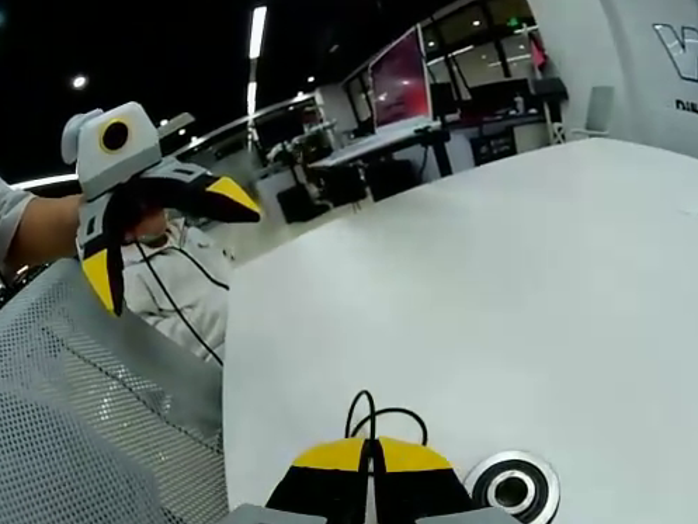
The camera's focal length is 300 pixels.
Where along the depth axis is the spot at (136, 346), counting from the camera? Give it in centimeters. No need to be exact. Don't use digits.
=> Twenty centimetres
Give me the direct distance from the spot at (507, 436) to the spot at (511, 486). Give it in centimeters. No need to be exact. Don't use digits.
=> Four centimetres
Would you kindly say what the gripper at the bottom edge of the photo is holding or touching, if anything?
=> It appears to be holding a thin black cable.
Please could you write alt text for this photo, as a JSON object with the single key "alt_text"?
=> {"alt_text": "Wide-angle view over a white table in an office, with yellow-tipped black gripper jaws at the bottom edge, a similar gripper at the left, and a grey mesh surface below it."}
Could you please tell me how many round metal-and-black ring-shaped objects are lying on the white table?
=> There is one round metal-and-black ring-shaped object on the table.
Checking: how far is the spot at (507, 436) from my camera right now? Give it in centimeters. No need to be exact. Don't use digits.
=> Eleven centimetres
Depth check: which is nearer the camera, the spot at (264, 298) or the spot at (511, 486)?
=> The spot at (511, 486)
